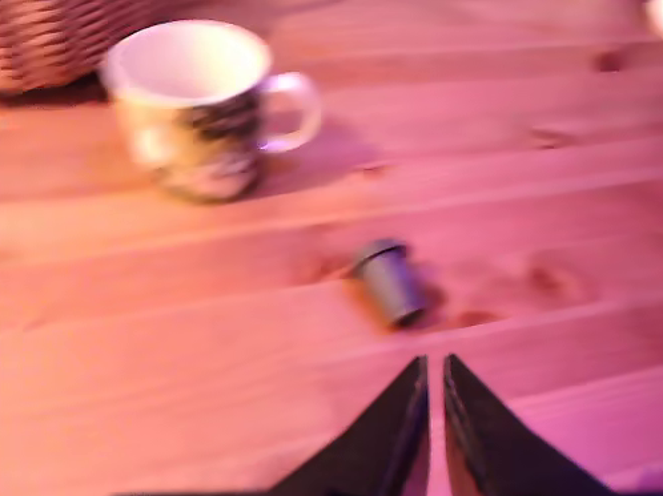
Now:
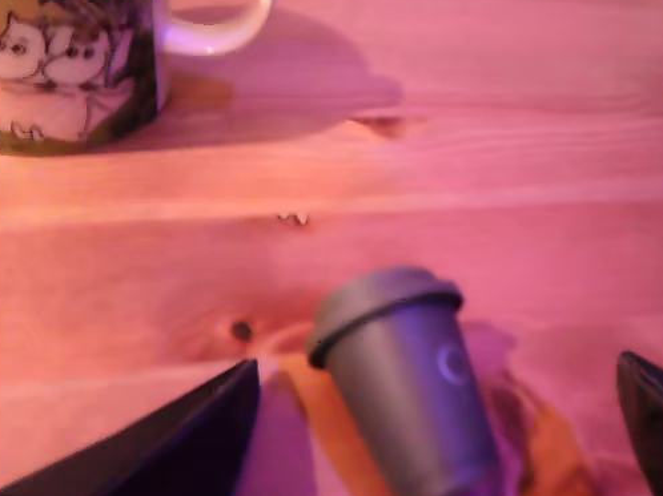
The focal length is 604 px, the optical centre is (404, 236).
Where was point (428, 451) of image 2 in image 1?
[398, 299]
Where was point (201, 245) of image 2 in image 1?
[295, 238]
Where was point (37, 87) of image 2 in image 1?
[219, 175]
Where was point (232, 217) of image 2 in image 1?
[306, 225]
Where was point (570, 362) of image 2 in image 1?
[465, 275]
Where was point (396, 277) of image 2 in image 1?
[382, 240]
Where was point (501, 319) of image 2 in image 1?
[433, 260]
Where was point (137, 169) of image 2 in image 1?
[259, 207]
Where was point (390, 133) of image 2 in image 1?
[378, 175]
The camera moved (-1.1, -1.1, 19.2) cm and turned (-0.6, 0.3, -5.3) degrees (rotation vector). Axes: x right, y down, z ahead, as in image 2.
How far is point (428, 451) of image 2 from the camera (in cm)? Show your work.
Same point in image 1: (398, 299)
Lens distortion: small
Without the rotation = (398, 299) rotated by (0.6, -0.3, 5.3) degrees = (389, 292)
Shift in y = 292 - 451 = -159 px
Pixels from centre = 292 - 236 = 56 px
Depth = (focal length * move down - pixels from centre * move ahead) / shift = (604 * (-1.1) - 56 * 19.2) / (-159) = (-664.4 - 1075.2) / (-159) = -1739.6 / (-159) = 10.9 cm
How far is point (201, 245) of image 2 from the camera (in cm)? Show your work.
Same point in image 1: (295, 238)
Lens distortion: small
Without the rotation = (295, 238) rotated by (0.6, -0.3, 5.3) degrees = (292, 221)
Shift in x = 292 - 201 = 91 px
Pixels from centre = 292 - 404 = -112 px
Depth = (focal length * move right - pixels from centre * move ahead) / shift = (604 * (-1.1) - (-112) * 19.2) / 91 = (-664.4 - (-2150.4)) / 91 = 1486 / 91 = 16.3 cm
